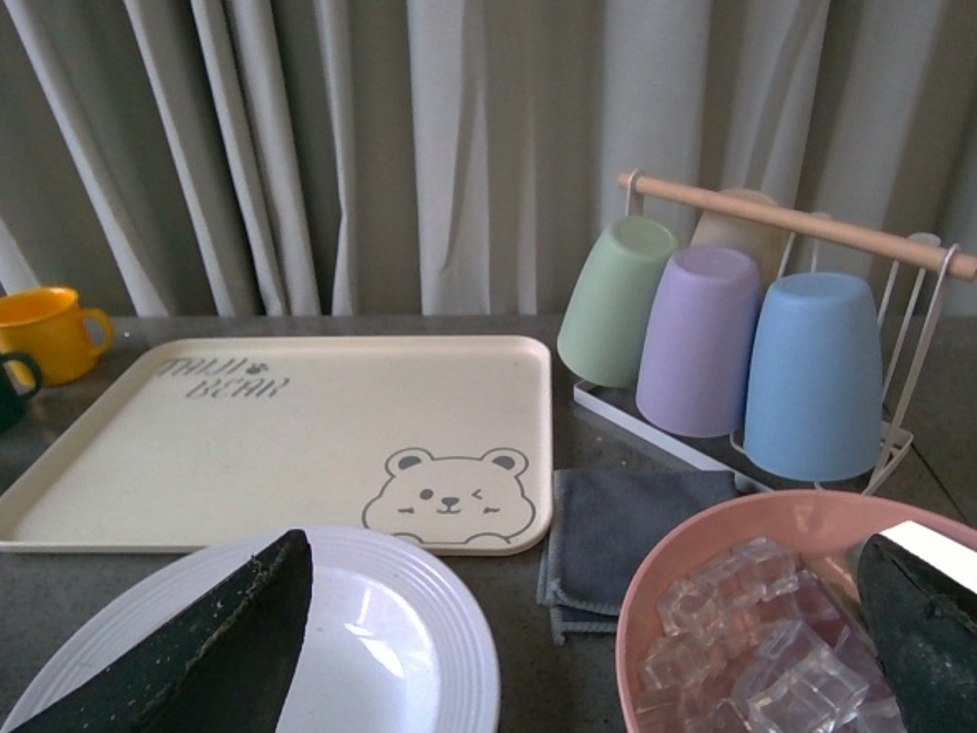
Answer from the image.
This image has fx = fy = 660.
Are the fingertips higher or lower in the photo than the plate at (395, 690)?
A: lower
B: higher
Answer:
B
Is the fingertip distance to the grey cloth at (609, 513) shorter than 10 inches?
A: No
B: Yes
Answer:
A
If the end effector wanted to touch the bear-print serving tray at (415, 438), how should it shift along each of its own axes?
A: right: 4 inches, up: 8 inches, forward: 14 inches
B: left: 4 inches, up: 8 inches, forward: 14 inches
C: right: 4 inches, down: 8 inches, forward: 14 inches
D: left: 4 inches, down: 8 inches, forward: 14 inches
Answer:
D
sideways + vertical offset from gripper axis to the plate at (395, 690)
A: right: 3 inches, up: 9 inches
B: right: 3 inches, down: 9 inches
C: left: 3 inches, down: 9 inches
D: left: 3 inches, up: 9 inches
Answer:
C
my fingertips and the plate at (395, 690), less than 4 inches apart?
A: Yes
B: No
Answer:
B
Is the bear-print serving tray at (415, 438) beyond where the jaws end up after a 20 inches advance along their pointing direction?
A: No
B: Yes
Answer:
A
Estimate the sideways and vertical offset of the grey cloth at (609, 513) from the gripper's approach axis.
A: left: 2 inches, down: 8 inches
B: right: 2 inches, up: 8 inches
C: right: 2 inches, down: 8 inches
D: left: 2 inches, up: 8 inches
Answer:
C
